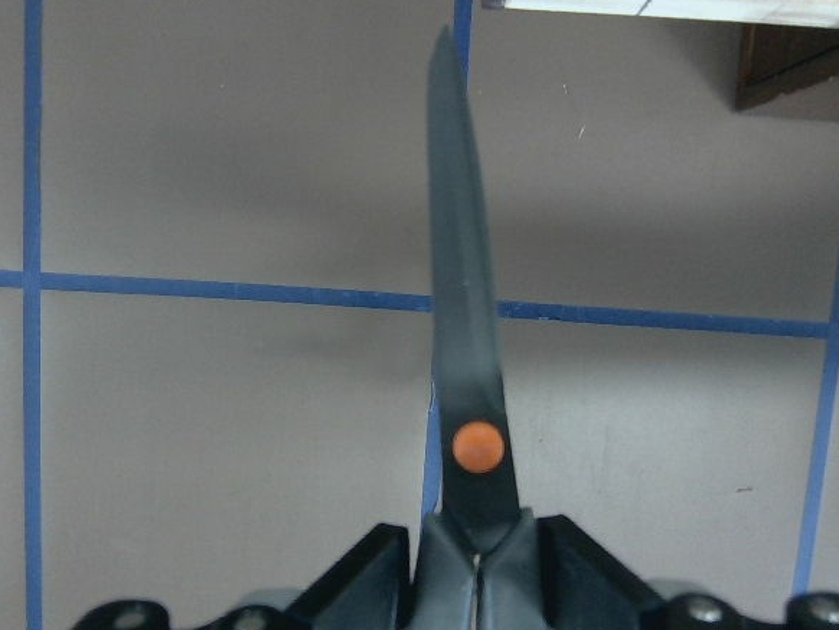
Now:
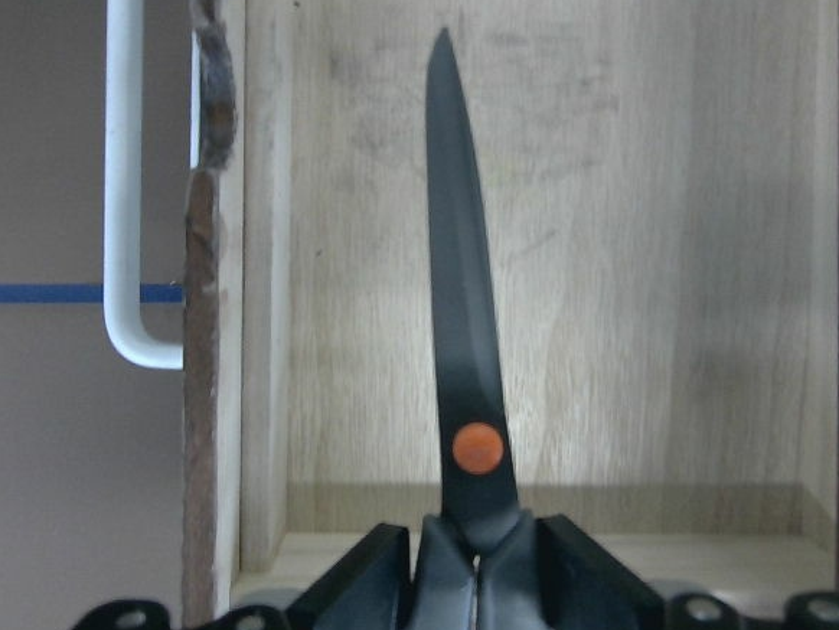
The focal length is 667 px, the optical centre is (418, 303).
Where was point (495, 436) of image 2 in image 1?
moved
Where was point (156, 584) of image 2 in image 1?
[306, 150]
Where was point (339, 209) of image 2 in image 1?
out of view
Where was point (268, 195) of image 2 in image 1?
out of view
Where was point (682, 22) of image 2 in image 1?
out of view
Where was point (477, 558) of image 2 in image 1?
moved
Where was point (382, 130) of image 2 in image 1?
out of view
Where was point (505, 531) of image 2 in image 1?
moved
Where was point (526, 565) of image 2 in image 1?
moved
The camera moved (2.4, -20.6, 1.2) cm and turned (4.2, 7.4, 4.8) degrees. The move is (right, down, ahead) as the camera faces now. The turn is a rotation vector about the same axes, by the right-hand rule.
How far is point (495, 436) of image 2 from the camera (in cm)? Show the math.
In image 1: it moved, so can't triangulate
Estimated depth ≈ 13.8 cm
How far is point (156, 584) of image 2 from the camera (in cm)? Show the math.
In image 1: (306, 150)
Lens distortion: small
Corrected for the turn = (306, 150) rotated by (-4.2, -7.4, -4.8) degrees = (206, 210)
Parallax in y = 210 − 584 = -374 px
Pixels from centre = 210 − 303 = -93 px
Depth = (focal length × move down − pixels from centre × move ahead) ÷ parallax = (667 × (-20.6) − (-93) × 1.2) ÷ (-374) = (-13740.2 − (-111.6)) ÷ (-374) = -13628.6 ÷ (-374) = 36.4 cm
